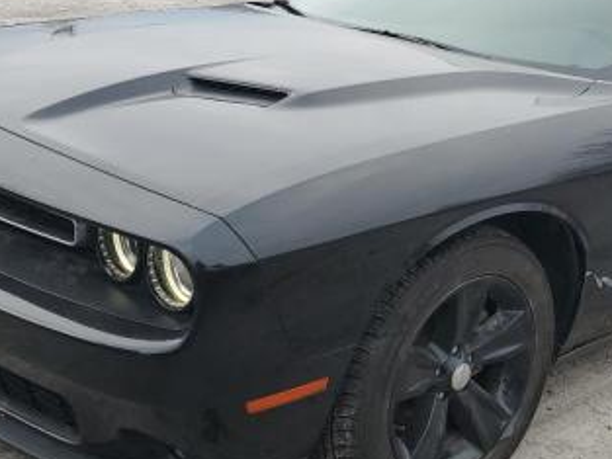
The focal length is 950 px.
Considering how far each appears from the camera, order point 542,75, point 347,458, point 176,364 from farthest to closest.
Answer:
point 542,75 > point 347,458 > point 176,364

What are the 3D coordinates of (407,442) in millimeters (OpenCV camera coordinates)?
(262, 545, 2447)

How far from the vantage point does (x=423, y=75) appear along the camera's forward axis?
8.80ft

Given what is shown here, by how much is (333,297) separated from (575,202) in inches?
33.9

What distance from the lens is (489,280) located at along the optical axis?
2409mm

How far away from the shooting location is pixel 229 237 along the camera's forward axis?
188cm

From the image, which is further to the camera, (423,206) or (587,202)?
(587,202)

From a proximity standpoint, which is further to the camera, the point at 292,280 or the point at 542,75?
the point at 542,75

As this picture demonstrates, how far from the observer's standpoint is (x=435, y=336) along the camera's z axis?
241 cm

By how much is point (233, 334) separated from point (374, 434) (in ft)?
1.72

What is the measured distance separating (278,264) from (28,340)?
21.7 inches

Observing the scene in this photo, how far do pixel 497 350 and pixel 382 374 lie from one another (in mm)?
480

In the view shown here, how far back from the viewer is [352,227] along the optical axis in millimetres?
2029

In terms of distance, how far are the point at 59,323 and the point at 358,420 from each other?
2.28ft

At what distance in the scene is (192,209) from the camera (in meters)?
1.92

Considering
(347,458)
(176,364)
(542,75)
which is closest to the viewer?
(176,364)

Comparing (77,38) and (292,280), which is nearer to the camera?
(292,280)

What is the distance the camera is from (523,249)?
248cm

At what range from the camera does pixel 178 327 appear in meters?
1.94

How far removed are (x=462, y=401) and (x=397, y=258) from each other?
0.59 m

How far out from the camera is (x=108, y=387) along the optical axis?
6.49 ft

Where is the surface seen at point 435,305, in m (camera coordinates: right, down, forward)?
(0.31, 0.18, 2.27)

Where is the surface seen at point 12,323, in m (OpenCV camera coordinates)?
(-0.60, 0.19, 2.06)
